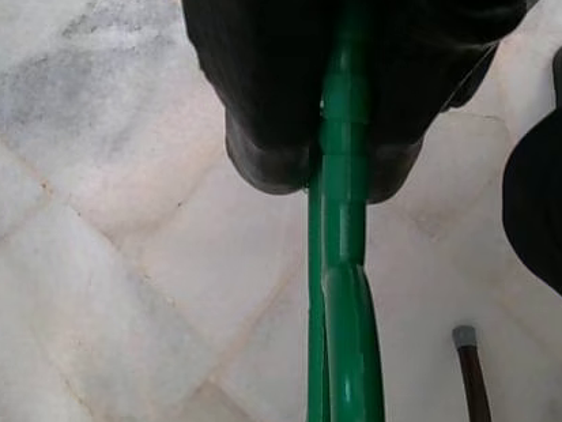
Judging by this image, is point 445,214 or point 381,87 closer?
point 381,87

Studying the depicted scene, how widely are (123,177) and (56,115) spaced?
105mm

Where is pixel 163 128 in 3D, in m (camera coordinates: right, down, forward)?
(-0.133, -0.093, 0.629)

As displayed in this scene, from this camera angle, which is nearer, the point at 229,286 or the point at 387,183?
the point at 387,183

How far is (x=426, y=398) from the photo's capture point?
0.603m

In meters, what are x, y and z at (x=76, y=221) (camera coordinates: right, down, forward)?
(-0.234, 0.013, 0.633)

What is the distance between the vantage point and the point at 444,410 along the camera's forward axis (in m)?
0.602

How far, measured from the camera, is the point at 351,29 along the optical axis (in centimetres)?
6.2

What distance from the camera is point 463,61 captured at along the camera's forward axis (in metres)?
0.065

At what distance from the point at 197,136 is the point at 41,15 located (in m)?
0.227

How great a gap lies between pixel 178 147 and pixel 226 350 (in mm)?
238

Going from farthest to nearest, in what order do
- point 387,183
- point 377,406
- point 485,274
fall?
point 485,274 → point 387,183 → point 377,406

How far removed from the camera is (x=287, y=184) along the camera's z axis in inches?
3.45

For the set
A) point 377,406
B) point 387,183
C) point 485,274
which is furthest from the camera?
point 485,274

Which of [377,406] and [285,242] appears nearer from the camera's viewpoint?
[377,406]

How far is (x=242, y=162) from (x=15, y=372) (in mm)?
653

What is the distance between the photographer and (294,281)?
617 millimetres

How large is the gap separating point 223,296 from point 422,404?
26.0cm

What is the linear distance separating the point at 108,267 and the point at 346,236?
0.604 meters

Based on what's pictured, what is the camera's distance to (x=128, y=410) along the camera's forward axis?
2.047ft

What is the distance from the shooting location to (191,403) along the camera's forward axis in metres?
0.619

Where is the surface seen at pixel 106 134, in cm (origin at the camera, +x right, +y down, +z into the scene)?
(-19.9, -8.7, 63.2)

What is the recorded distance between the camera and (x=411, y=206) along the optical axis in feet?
2.005
